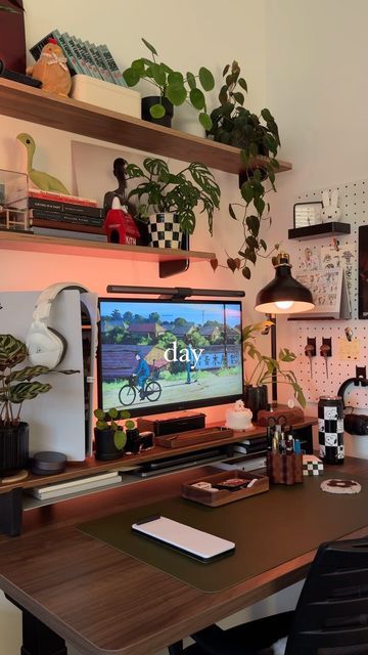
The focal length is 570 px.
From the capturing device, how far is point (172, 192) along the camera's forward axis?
6.08ft

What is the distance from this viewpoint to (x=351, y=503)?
1503 mm

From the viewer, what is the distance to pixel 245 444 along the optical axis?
1.83m

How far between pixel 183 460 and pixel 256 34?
1.81 metres

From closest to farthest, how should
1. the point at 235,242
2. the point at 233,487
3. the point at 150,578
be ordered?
the point at 150,578 → the point at 233,487 → the point at 235,242

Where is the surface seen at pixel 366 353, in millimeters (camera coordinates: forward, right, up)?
(2076, 670, -96)

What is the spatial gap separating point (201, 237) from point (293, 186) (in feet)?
1.56

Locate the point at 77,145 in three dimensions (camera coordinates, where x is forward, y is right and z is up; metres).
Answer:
(1.76, -0.33, 0.56)

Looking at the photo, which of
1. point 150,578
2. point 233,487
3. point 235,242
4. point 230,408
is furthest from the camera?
point 235,242

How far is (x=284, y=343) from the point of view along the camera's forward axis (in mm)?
2377

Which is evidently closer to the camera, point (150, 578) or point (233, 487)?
point (150, 578)

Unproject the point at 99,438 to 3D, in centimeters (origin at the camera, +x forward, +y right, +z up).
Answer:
(149, -22, -29)

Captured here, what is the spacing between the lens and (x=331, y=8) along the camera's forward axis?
7.16 ft

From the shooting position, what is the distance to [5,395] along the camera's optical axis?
132 centimetres

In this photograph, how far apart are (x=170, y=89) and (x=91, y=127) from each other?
0.28 metres

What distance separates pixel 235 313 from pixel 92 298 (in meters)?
0.71

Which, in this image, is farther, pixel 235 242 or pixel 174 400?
pixel 235 242

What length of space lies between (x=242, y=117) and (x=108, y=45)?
0.52 metres

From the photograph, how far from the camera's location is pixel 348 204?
6.98ft

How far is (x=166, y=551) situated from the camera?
1197 mm

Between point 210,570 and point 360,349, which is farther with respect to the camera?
point 360,349

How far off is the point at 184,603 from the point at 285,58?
214 centimetres

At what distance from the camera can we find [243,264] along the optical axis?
233 cm
